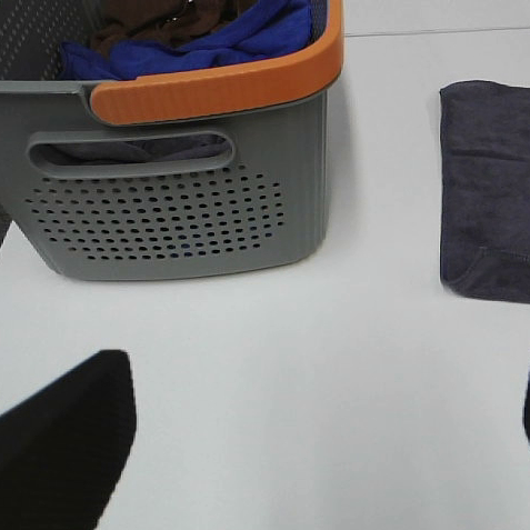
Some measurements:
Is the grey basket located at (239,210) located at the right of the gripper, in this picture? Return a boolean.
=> false
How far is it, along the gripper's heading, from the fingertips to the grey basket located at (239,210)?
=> Along the gripper's pointing direction, the grey basket located at (239,210) lies ahead of the fingertips by 0.266 meters.
